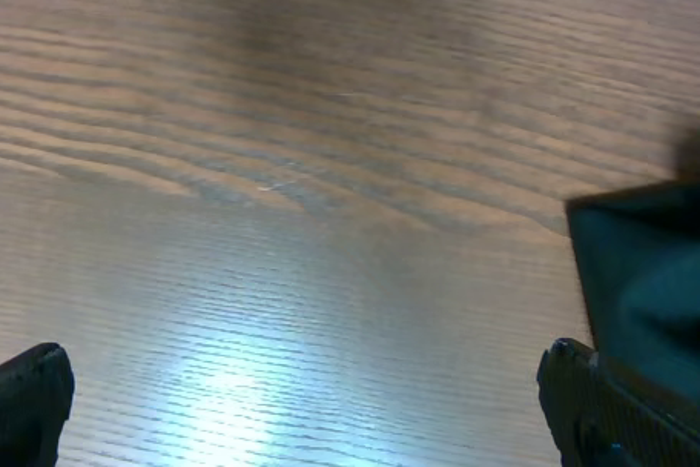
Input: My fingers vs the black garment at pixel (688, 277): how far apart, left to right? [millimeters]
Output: Relative to the jaws, the side-to-side position of the black garment at pixel (688, 277) is 191 millimeters right.
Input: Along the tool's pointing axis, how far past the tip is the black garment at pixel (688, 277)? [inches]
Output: The axial distance from the jaws to the black garment at pixel (688, 277) is 5.2 inches.
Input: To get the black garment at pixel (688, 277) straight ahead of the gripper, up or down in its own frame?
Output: To aim directly at the black garment at pixel (688, 277), the end effector must shift, in its own frame, down.
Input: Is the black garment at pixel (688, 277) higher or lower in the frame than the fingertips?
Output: In the frame, the black garment at pixel (688, 277) appears higher than the fingertips.
